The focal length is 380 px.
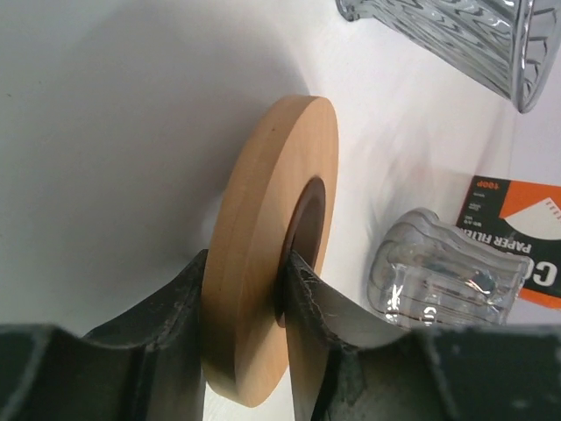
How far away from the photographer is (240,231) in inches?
4.04

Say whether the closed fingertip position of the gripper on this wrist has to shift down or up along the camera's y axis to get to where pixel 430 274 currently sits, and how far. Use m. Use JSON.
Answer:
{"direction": "down", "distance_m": 0.026}

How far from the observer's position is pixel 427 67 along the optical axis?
0.297 meters

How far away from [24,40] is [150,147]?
0.044m

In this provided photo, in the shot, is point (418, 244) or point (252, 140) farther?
point (418, 244)

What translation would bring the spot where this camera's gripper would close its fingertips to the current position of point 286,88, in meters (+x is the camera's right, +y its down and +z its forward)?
(0.015, -0.072, 0.017)

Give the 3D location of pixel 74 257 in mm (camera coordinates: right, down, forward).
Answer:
(-61, 14, 107)

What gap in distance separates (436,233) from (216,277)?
9.00 inches

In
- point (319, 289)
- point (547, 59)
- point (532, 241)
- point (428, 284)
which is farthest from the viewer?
point (532, 241)

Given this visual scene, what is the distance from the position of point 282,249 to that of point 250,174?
0.032 meters

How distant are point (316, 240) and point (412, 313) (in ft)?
0.461

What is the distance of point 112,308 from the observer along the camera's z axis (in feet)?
0.399

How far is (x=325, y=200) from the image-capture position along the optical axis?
0.175m

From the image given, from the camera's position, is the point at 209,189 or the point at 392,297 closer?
the point at 209,189

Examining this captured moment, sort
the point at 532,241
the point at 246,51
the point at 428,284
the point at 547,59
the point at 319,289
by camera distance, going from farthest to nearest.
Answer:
the point at 532,241 > the point at 428,284 > the point at 547,59 > the point at 246,51 > the point at 319,289

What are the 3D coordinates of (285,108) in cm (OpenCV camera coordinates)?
(0.1, -3.3, 12.3)

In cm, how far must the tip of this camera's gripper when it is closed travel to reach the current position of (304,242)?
2.9

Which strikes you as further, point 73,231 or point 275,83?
point 275,83

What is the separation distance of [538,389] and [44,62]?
0.360ft

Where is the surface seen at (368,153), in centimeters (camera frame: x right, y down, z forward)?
(5.7, -3.7, 25.1)

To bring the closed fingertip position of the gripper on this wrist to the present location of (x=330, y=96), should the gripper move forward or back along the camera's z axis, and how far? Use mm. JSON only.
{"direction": "forward", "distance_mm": 48}

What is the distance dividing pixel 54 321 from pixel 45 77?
0.226ft

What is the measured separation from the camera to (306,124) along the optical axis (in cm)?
12.8

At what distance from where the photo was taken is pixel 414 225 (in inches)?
11.51

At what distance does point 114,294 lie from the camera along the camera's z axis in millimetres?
121

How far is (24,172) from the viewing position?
0.090m

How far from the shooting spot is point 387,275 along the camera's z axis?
280 mm
